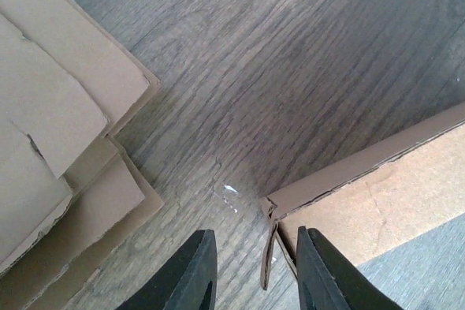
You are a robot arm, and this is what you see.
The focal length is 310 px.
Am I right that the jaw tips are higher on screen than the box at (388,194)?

no

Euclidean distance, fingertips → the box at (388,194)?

5.7 cm

